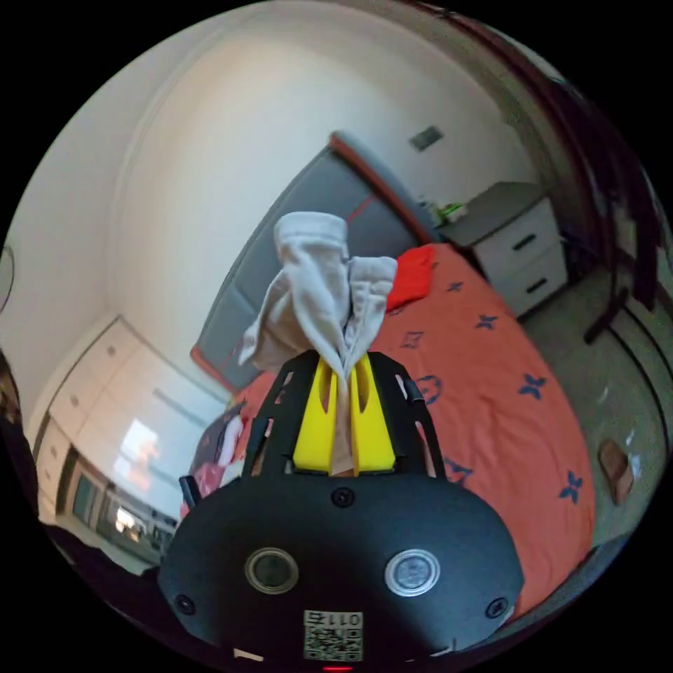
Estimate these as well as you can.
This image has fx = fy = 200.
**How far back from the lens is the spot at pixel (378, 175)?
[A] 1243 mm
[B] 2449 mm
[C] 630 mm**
C

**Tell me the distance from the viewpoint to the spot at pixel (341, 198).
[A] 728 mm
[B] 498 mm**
A

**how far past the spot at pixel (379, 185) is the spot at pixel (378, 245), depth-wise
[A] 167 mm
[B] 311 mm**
A

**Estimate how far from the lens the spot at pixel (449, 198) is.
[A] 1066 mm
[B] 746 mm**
B

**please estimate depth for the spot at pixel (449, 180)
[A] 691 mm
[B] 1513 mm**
A

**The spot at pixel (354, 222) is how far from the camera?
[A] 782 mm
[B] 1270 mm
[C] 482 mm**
A

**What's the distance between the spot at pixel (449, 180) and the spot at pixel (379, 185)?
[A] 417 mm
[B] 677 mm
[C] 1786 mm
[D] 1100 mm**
A

